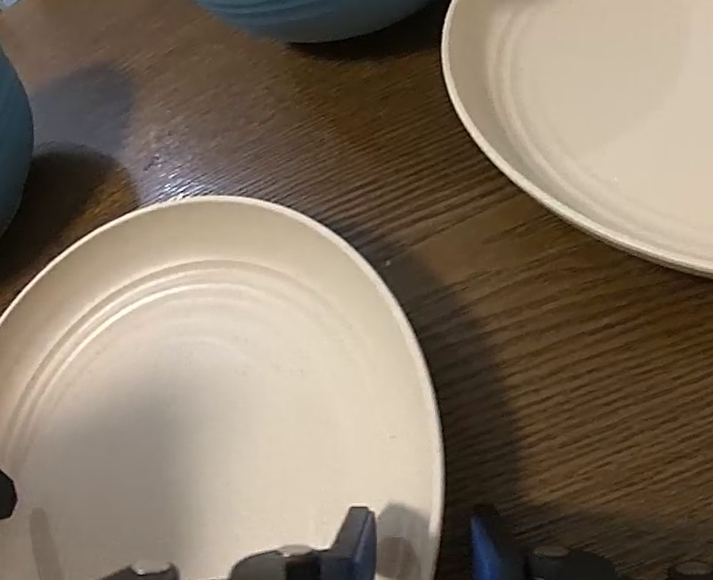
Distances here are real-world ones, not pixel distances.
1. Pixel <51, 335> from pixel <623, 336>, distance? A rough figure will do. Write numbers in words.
Eight inches
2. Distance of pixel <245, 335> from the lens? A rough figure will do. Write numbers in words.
Eight inches
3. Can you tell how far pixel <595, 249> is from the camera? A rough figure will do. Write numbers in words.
Seven inches
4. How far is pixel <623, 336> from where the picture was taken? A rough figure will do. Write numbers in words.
Seven inches
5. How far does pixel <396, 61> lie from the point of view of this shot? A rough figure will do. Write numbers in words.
Ten inches
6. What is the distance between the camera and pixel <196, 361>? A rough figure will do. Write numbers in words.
Nine inches
